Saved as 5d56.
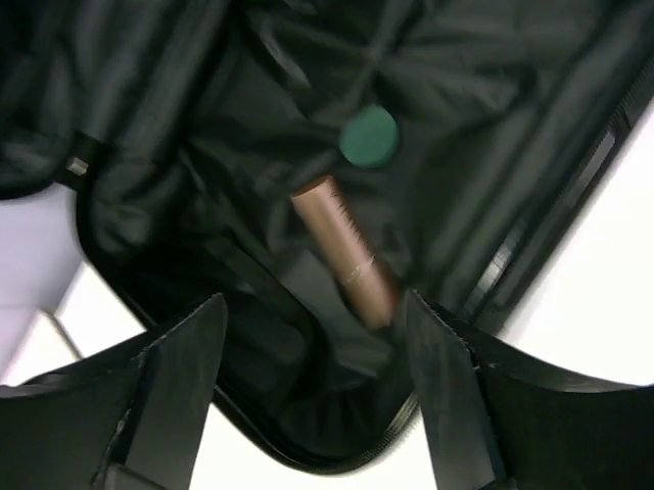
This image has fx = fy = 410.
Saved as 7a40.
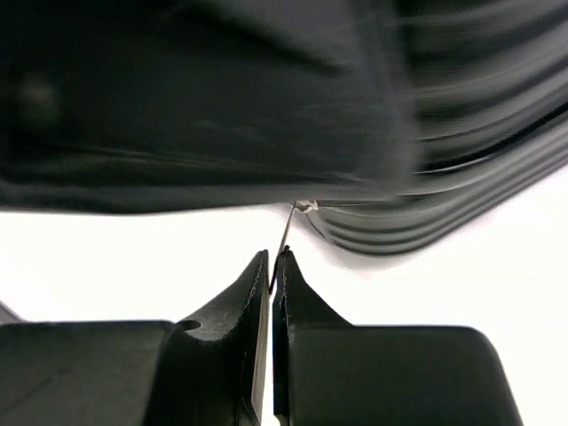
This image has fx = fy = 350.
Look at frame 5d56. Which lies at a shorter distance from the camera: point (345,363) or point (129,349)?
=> Point (129,349).
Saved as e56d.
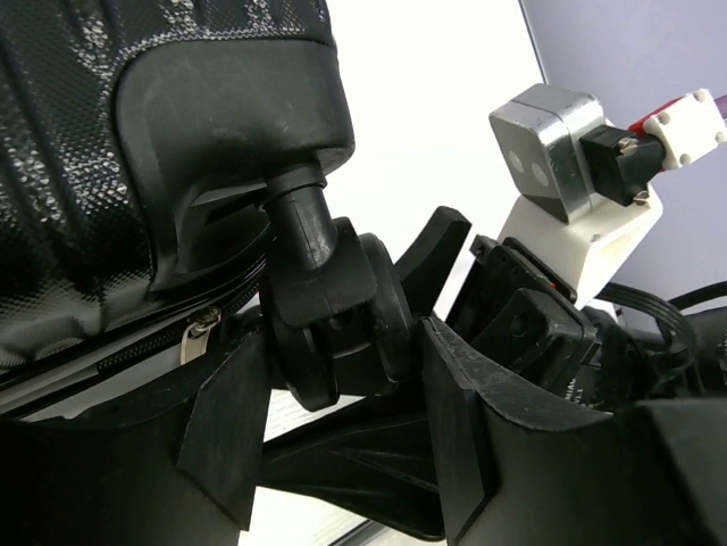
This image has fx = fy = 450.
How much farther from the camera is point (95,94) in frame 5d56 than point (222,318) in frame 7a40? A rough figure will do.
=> 11 inches.
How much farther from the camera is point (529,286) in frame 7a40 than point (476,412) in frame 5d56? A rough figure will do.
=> 5 inches.
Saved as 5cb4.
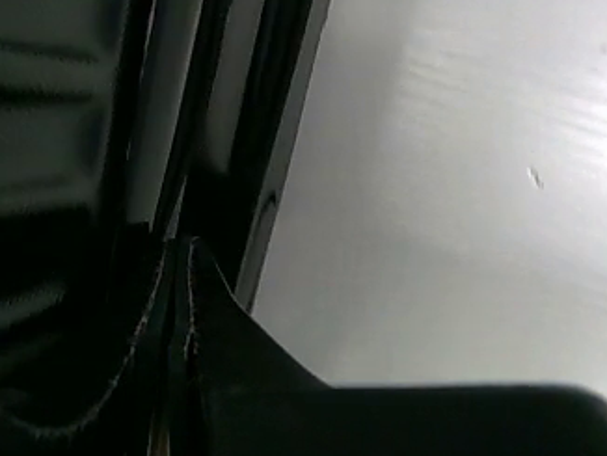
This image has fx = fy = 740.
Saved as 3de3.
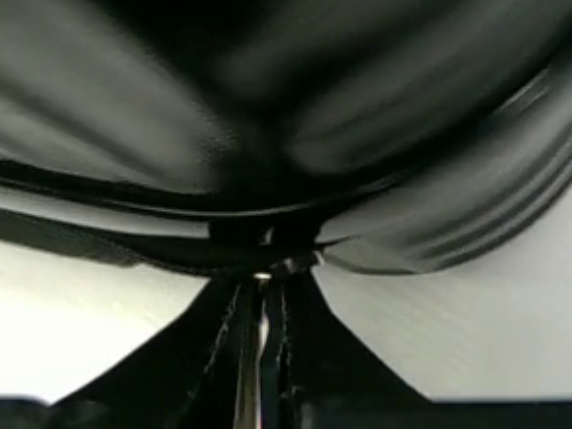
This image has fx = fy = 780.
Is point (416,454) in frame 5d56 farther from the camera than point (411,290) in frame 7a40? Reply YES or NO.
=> YES.
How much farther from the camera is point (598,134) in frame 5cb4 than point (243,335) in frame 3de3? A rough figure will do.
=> 5 inches.
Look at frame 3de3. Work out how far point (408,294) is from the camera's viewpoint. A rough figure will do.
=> 9 inches.
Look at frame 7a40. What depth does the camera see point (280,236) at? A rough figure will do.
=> 10 inches.
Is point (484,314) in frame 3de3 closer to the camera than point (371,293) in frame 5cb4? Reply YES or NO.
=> YES.
